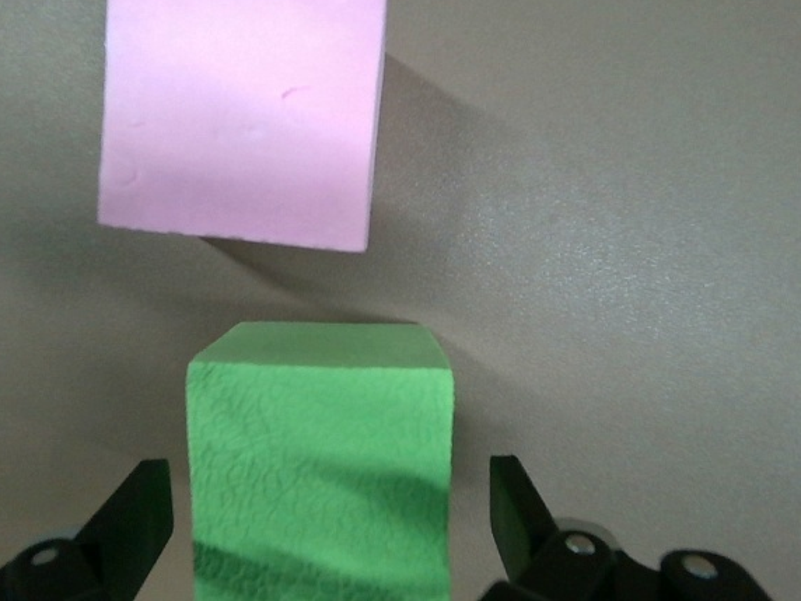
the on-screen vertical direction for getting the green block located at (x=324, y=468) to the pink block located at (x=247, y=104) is up
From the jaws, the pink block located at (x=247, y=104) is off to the left as seen in the photo.
